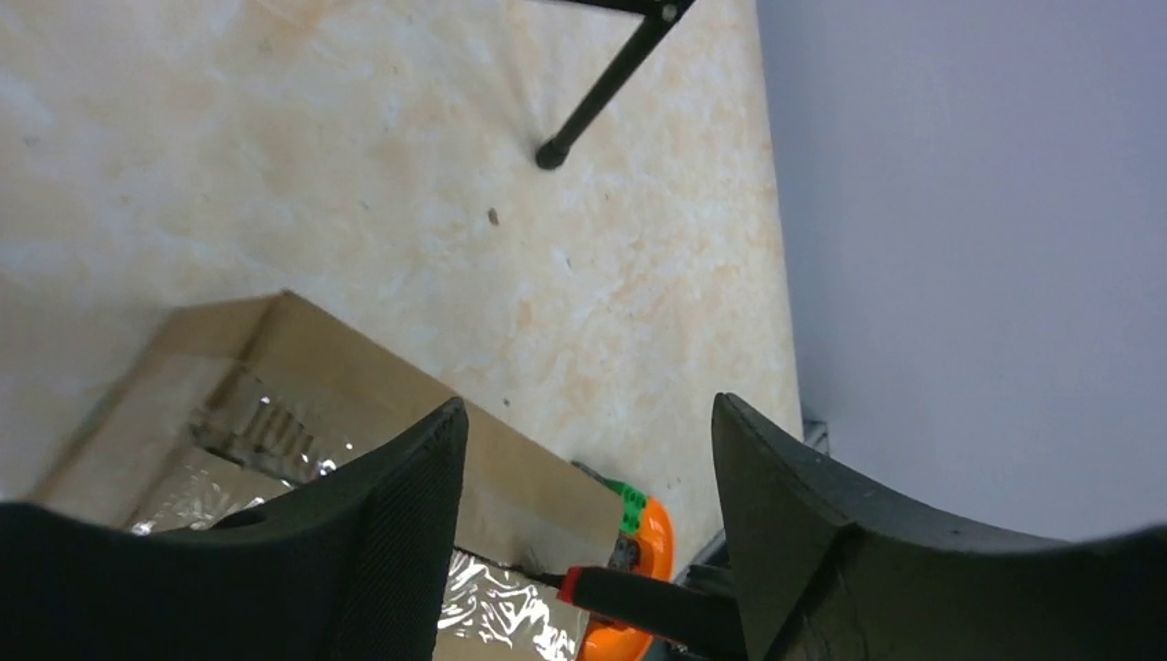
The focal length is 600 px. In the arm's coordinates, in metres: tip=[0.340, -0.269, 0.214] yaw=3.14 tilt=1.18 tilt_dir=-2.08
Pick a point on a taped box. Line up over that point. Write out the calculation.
Taped box: at (256, 368)
Where the gripper would land: (275, 390)
Gap right in the image ≈ -0.053 m
Gap up in the image ≈ 0.010 m
Image right, in the arm's axes = (cos(yaw), sin(yaw)) = (cos(3.14), sin(3.14)) = (-1.000, 0.002)
Image up, in the arm's axes = (-sin(yaw), cos(yaw)) = (-0.002, -1.000)
Move = gap right × image right + gap up × image up = -0.053 × (-1.000, 0.002) + 0.010 × (-0.002, -1.000) = (0.053, -0.010) m
Target = tip + move = (0.340, -0.269) + (0.053, -0.010) = (0.393, -0.279) m
Length of the move = √(0.053² + (-0.010)²) = 0.054 m
Lined up before the move (within 0.02 m)? 0.054 ≥ 0.02, so no
